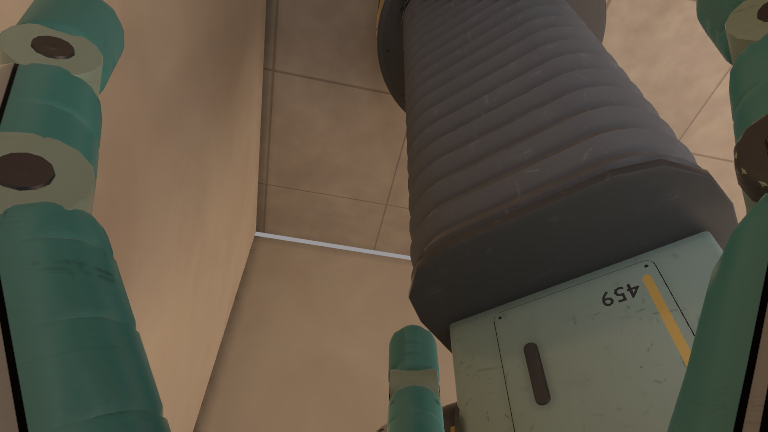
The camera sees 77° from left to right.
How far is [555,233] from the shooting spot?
45.5 centimetres

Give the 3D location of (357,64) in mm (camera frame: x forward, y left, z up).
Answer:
(1480, 80, 460)

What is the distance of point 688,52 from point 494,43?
1062mm

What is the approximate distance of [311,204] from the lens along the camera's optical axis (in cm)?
184.9

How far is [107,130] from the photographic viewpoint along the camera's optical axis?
551 mm

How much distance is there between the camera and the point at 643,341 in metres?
0.415

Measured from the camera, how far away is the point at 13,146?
0.070 meters

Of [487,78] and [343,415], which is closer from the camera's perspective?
[487,78]

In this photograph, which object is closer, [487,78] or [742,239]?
[742,239]

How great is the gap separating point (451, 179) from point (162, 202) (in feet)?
1.594

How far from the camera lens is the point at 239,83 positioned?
119.3cm

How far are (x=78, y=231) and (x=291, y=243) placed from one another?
1933mm

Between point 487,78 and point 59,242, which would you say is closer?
point 59,242

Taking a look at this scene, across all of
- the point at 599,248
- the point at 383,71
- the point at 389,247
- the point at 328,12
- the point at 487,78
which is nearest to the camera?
the point at 599,248

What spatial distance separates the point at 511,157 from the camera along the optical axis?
0.519 metres

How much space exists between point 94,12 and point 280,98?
1.520 meters

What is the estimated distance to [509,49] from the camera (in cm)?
67.1

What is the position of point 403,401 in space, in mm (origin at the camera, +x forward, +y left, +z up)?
(153, -6, -58)

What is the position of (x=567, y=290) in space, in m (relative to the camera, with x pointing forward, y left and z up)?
(0.489, -0.184, -0.075)

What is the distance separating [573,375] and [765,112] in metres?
0.406

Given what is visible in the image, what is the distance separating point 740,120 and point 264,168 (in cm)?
174.1

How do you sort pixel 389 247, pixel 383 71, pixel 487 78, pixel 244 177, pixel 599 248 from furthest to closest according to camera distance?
pixel 389 247 → pixel 244 177 → pixel 383 71 → pixel 487 78 → pixel 599 248

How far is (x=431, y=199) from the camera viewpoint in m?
0.557
